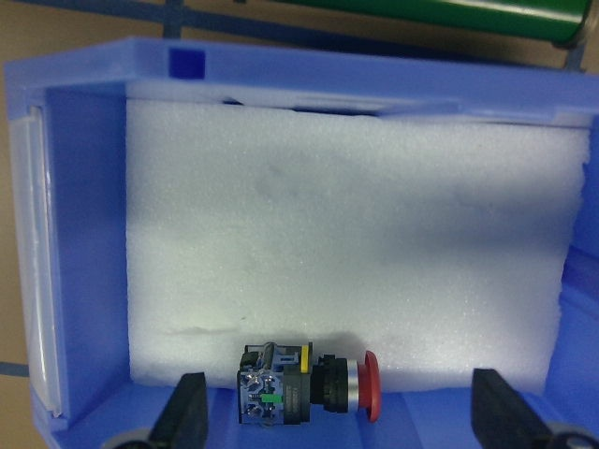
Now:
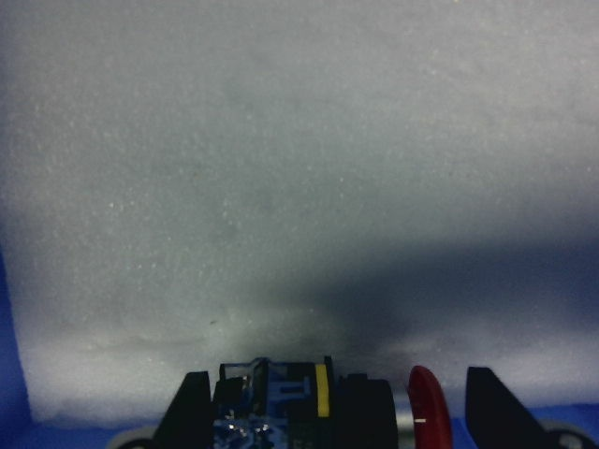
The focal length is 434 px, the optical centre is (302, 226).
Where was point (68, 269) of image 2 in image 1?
[163, 283]
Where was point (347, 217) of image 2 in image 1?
[324, 258]
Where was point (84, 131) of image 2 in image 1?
[179, 207]
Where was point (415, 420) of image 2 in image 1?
[359, 380]
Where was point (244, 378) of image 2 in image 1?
[259, 353]
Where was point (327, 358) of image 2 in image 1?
[310, 343]
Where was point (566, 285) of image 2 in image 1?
[463, 305]
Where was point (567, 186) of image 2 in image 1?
[457, 244]
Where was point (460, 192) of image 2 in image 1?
[391, 245]
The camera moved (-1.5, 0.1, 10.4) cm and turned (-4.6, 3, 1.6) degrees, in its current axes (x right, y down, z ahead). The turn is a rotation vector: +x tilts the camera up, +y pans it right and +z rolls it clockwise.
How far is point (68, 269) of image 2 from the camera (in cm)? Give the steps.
In image 1: (163, 283)
Lens distortion: small
Without the rotation = (163, 283) rotated by (4.6, -3, -1.6) degrees = (140, 253)
Parallax in x = 140 - 68 = 72 px
Pixels from centre = 140 - 302 = -162 px
Depth = (focal length * move right - pixels from centre * move ahead) / parallax = (434 * (-1.5) - (-162) * 10.4) / 72 = (-651 - (-1684.8)) / 72 = 1033.8 / 72 = 14.4 cm
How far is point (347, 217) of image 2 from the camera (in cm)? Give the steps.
In image 1: (324, 258)
Lens distortion: small
Without the rotation = (324, 258) rotated by (4.6, -3, -1.6) degrees = (302, 223)
Parallax in x = 302 - 347 = -45 px
Pixels from centre = 302 - 302 = 0 px
Depth = (focal length * move right - pixels from centre * move ahead) / parallax = (434 * (-1.5) - 0 * 10.4) / (-45) = (-651 - 0) / (-45) = -651 / (-45) = 14.5 cm
